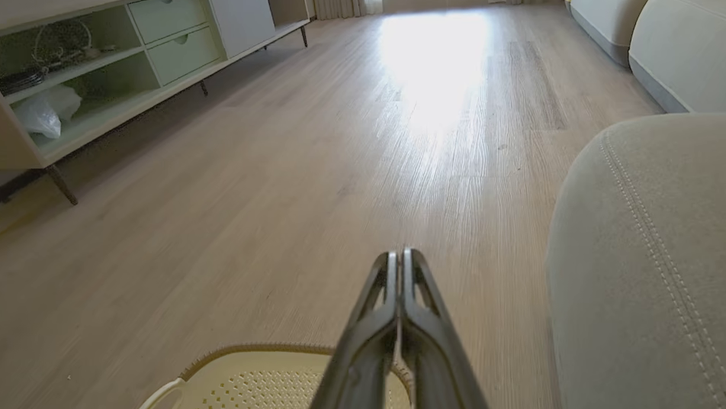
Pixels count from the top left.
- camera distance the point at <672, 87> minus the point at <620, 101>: -25 centimetres
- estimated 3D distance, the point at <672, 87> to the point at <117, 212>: 161 centimetres
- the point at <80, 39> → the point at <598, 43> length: 206 centimetres
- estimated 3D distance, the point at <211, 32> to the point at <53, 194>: 87 centimetres
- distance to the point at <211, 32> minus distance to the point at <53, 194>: 36 centimetres
